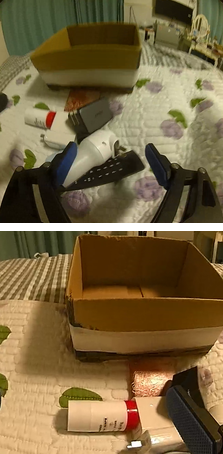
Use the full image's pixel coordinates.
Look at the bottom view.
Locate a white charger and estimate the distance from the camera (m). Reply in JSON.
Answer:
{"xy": [158, 432], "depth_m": 0.188}

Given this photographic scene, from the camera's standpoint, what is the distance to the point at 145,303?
8.17 inches

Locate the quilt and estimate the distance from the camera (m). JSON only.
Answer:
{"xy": [37, 432], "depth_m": 0.194}

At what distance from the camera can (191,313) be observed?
0.737 feet

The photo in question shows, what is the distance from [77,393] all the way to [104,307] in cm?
11.4

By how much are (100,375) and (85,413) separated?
79 millimetres

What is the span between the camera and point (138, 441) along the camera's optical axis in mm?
191

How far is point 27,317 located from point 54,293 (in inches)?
3.18

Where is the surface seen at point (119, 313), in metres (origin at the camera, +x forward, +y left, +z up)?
(0.214, -0.008, 0.030)

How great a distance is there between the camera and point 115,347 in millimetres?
256

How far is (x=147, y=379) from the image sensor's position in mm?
267

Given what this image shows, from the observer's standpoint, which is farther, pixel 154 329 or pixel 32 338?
pixel 32 338

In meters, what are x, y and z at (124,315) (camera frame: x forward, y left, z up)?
(0.216, -0.015, 0.029)

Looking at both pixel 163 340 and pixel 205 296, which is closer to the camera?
pixel 163 340

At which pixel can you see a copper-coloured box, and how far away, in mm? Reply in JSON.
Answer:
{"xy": [150, 378], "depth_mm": 267}

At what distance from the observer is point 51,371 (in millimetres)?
262

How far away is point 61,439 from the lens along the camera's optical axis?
19.5 centimetres

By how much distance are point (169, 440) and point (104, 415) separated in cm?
7.3

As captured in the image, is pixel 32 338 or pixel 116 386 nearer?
pixel 116 386

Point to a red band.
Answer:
(132, 415)

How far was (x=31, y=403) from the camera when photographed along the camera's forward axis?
0.221m
